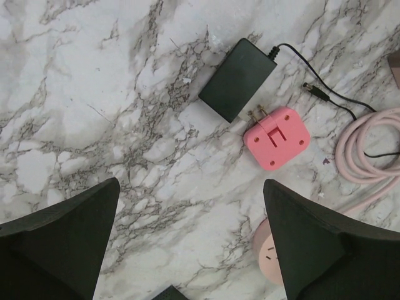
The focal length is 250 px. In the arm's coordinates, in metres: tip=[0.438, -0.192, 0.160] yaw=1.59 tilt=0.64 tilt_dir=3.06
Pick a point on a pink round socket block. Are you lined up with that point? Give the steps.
Pink round socket block: pixel (270, 259)
Spot straight below the gripper: (187, 141)
Gap right in the picture ≈ 0.101 m
Gap up in the picture ≈ -0.148 m
Picture right, in the arm's axes = (cos(yaw), sin(yaw)) = (cos(1.59), sin(1.59)) = (-0.019, 1.000)
Picture up, in the arm's axes = (-sin(yaw), cos(yaw)) = (-1.000, -0.019)
Move = gap right · picture right + gap up · picture up = 0.101 · (-0.019, 1.000) + (-0.148) · (-1.000, -0.019) = (0.146, 0.104) m
Target = tip + move = (0.438, -0.192) + (0.146, 0.104) = (0.584, -0.088) m
Length of the move = √(0.146² + 0.104²) = 0.179 m
Lined up (within 0.02 m)? 0.179 ≥ 0.02, so no
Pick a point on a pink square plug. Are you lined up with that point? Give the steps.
Pink square plug: pixel (277, 137)
Spot straight below the gripper: (187, 141)
Gap right in the picture ≈ 0.099 m
Gap up in the picture ≈ 0.006 m
Picture right, in the arm's axes = (cos(yaw), sin(yaw)) = (cos(1.59), sin(1.59)) = (-0.019, 1.000)
Picture up, in the arm's axes = (-sin(yaw), cos(yaw)) = (-1.000, -0.019)
Move = gap right · picture right + gap up · picture up = 0.099 · (-0.019, 1.000) + 0.006 · (-1.000, -0.019) = (-0.008, 0.099) m
Target = tip + move = (0.438, -0.192) + (-0.008, 0.099) = (0.430, -0.093) m
Length of the move = √((-0.008)² + 0.099²) = 0.099 m
Lined up (within 0.02 m)? 0.099 ≥ 0.02, so no
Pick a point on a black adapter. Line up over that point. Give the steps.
Black adapter: pixel (237, 79)
Spot straight below the gripper: (187, 141)
Gap right in the picture ≈ 0.049 m
Gap up in the picture ≈ 0.067 m
Picture right, in the arm's axes = (cos(yaw), sin(yaw)) = (cos(1.59), sin(1.59)) = (-0.019, 1.000)
Picture up, in the arm's axes = (-sin(yaw), cos(yaw)) = (-1.000, -0.019)
Move = gap right · picture right + gap up · picture up = 0.049 · (-0.019, 1.000) + 0.067 · (-1.000, -0.019) = (-0.068, 0.048) m
Target = tip + move = (0.438, -0.192) + (-0.068, 0.048) = (0.370, -0.144) m
Length of the move = √((-0.068)² + 0.048²) = 0.083 m
Lined up before moving (within 0.02 m)? 0.083 ≥ 0.02, so no
